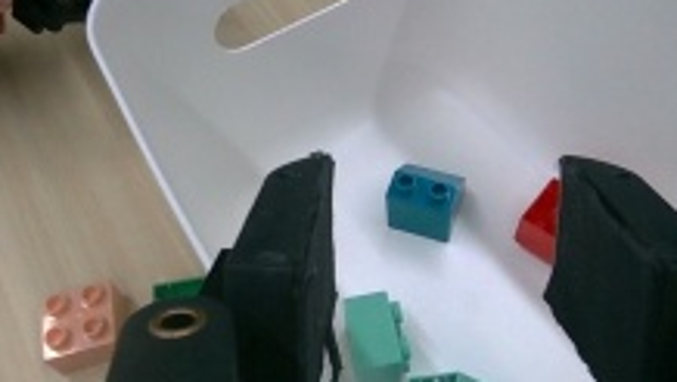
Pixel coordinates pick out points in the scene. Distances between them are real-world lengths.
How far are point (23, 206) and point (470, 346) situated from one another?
0.800 ft

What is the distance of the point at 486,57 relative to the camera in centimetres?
34.1

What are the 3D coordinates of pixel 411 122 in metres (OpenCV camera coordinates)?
(0.041, -0.038, 0.370)

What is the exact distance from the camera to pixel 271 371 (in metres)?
0.076

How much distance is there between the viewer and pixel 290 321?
7.4cm

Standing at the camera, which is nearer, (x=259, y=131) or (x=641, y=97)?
(x=641, y=97)

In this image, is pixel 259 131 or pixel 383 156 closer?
pixel 259 131

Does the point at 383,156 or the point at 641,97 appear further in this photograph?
the point at 383,156

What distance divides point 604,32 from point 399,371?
0.162m

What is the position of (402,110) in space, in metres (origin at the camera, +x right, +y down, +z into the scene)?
(0.036, -0.045, 0.371)

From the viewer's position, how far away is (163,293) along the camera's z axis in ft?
1.022

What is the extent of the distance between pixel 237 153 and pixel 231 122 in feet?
0.068

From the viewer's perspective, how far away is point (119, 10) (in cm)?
24.3

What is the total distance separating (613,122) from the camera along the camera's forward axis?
0.944ft

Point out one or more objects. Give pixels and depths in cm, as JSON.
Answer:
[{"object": "blue brick", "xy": [427, 200], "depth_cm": 31.4}, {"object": "red brick", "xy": [538, 218], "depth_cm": 31.0}]

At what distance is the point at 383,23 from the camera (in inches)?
13.08

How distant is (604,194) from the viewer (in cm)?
8.6

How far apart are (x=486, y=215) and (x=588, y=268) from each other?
254 mm
